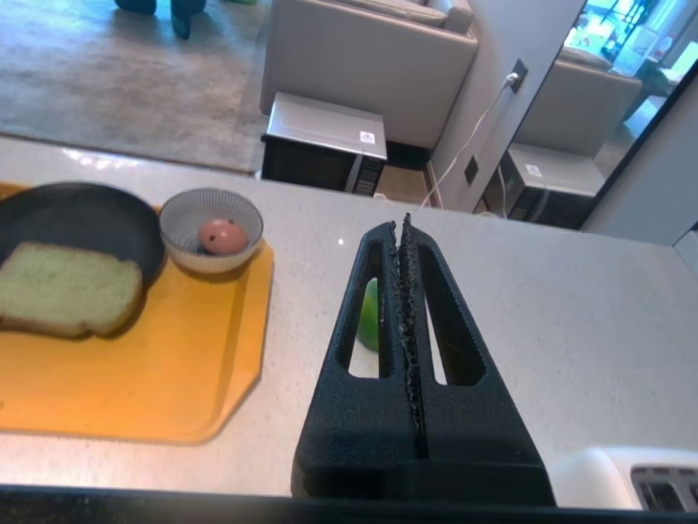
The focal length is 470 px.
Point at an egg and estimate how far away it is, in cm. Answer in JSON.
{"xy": [224, 239], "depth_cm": 54.2}
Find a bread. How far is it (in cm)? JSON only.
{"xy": [62, 292], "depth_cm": 45.5}
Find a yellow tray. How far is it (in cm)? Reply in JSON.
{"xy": [153, 384], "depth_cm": 45.0}
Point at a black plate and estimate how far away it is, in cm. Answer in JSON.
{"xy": [91, 217], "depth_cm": 54.9}
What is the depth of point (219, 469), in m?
0.413
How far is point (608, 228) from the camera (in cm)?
108.3
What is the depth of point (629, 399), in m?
0.583
